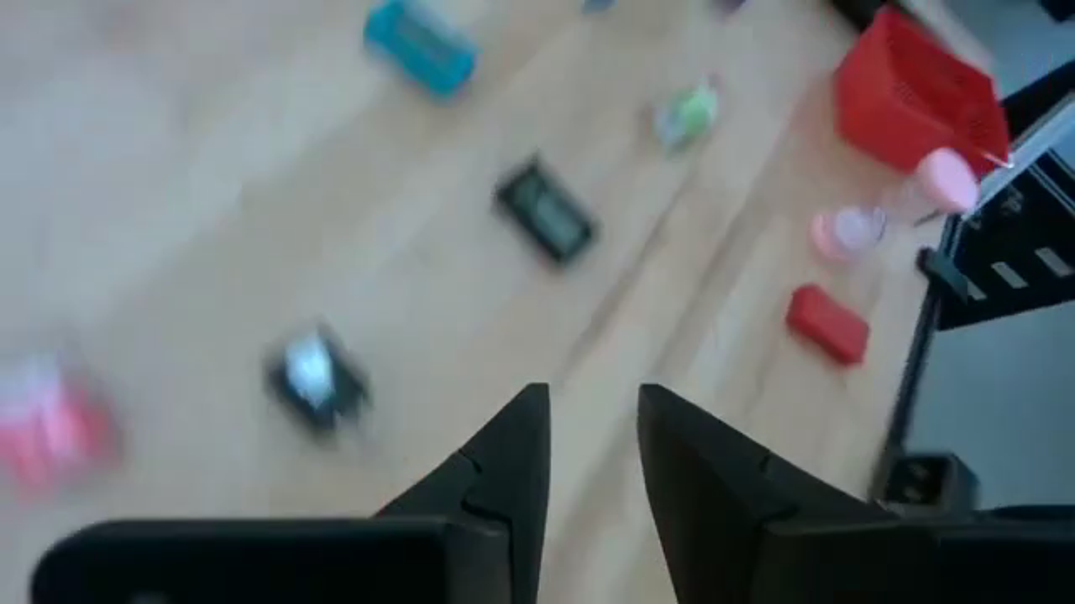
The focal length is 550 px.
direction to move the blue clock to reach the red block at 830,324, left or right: right
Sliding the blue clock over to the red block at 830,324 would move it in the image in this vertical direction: down.
